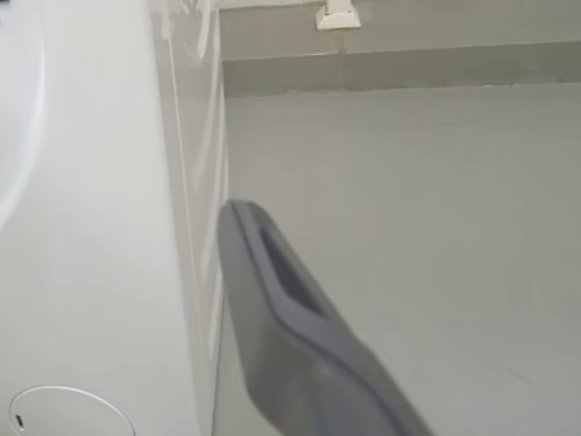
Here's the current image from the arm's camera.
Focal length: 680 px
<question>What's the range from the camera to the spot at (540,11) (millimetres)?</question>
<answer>1200 mm</answer>
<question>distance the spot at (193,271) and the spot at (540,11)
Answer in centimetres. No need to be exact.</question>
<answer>94 cm</answer>
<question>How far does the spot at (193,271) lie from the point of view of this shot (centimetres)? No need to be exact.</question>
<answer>46 cm</answer>
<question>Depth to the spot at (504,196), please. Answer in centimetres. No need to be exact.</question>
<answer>94 cm</answer>
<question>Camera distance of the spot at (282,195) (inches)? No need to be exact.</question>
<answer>37 in</answer>
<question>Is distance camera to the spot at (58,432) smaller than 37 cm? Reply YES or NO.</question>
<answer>NO</answer>
